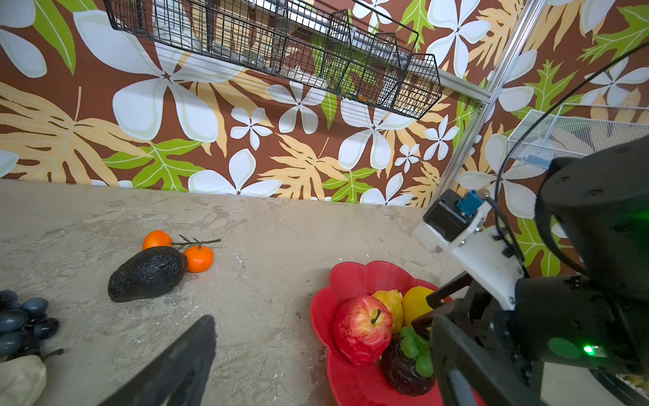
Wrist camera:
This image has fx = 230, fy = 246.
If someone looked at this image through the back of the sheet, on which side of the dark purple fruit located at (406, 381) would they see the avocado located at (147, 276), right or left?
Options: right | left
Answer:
right
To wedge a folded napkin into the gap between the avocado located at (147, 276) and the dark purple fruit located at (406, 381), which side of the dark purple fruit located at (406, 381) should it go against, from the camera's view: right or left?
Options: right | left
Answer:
left
